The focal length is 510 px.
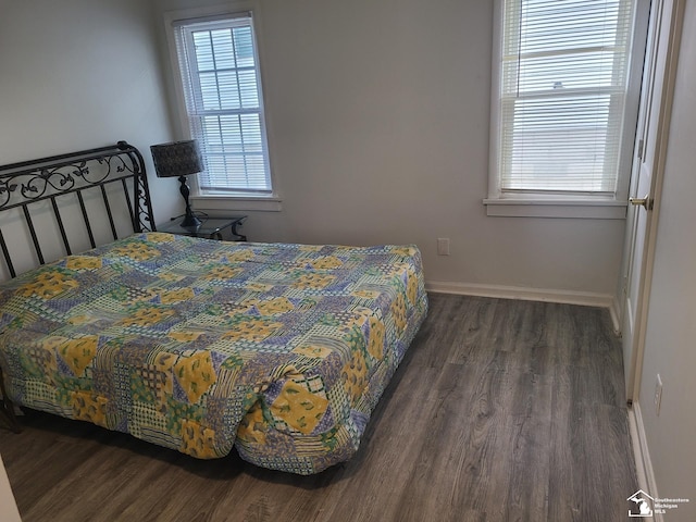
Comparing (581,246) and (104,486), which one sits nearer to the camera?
(104,486)

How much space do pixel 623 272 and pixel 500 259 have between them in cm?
76

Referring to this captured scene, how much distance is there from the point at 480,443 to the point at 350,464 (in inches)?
21.7

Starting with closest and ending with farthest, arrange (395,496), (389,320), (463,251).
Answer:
(395,496) → (389,320) → (463,251)

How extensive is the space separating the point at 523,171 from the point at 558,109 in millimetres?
421

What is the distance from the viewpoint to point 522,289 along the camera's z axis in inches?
138

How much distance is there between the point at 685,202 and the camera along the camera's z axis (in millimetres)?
1511

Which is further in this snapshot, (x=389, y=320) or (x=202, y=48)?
(x=202, y=48)

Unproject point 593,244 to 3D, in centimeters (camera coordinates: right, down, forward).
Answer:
(155, -11, 324)

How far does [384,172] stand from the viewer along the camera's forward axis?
361 cm

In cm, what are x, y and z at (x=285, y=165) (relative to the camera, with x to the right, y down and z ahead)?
(-47, -72, 386)

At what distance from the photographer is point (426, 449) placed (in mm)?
2125

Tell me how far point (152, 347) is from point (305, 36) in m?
2.41

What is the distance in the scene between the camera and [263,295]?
2.60 meters

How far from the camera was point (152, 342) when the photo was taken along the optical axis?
213cm

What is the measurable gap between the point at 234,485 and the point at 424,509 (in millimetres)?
733

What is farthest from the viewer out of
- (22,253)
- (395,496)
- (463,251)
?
(463,251)

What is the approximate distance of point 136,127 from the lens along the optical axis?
12.0 feet

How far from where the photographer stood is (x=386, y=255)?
300 cm

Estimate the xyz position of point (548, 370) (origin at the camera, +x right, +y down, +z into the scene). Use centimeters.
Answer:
(103, 56, 262)

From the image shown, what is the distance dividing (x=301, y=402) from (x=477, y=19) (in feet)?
8.31

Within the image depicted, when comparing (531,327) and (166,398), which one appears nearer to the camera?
(166,398)

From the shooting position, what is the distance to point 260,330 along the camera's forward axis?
2.20 m
